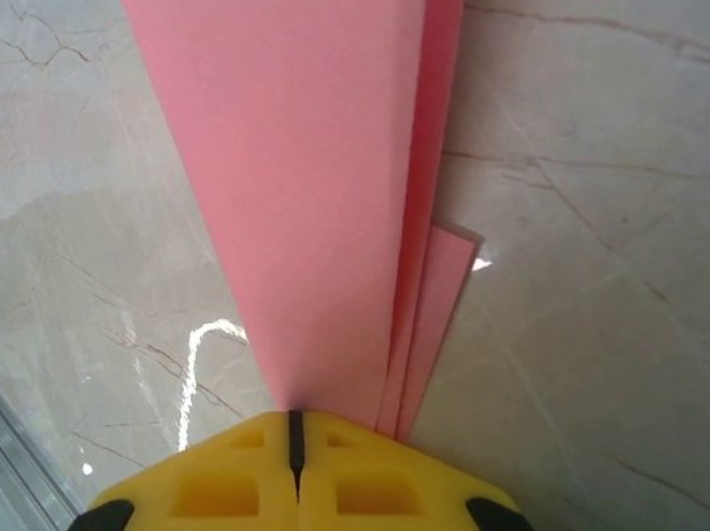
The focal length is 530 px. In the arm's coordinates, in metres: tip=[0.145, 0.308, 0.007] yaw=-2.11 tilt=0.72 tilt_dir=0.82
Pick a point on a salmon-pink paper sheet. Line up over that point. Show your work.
Salmon-pink paper sheet: at (277, 30)
Where the gripper would land: (308, 434)
Gap right in the image ≈ -0.001 m
Gap up in the image ≈ 0.067 m
Image right, in the arm's axes = (cos(yaw), sin(yaw)) = (cos(-2.11), sin(-2.11)) = (-0.513, -0.858)
Image up, in the arm's axes = (-sin(yaw), cos(yaw)) = (0.858, -0.513)
Move = gap right × image right + gap up × image up = -0.001 × (-0.513, -0.858) + 0.067 × (0.858, -0.513) = (0.058, -0.034) m
Target = tip + move = (0.145, 0.308) + (0.058, -0.034) = (0.203, 0.274) m
Distance to move = √(0.058² + (-0.034)²) = 0.067 m
Already lined up (within 0.02 m)? 0.067 ≥ 0.02, so no
